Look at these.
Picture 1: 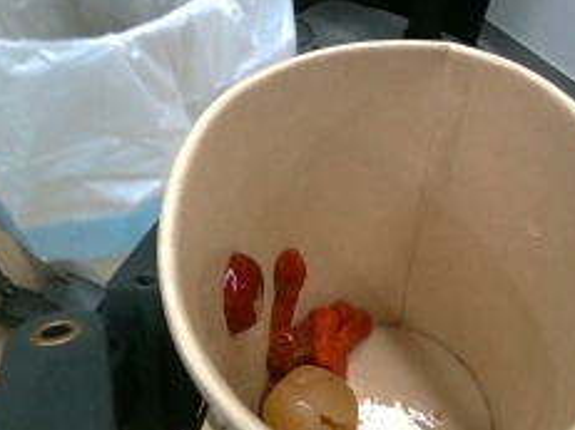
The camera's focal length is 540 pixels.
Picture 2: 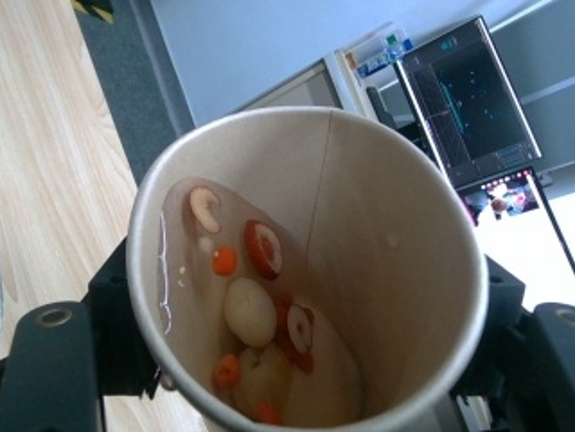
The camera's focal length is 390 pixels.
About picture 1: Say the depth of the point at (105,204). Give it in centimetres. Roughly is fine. Approximately 28 cm
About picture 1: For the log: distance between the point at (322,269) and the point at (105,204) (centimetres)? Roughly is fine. Approximately 17 cm
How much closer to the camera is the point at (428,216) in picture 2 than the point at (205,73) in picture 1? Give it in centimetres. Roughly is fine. 19 cm
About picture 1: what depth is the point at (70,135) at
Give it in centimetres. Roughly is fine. Approximately 26 cm
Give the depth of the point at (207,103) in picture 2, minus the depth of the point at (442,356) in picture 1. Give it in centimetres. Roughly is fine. 145 cm
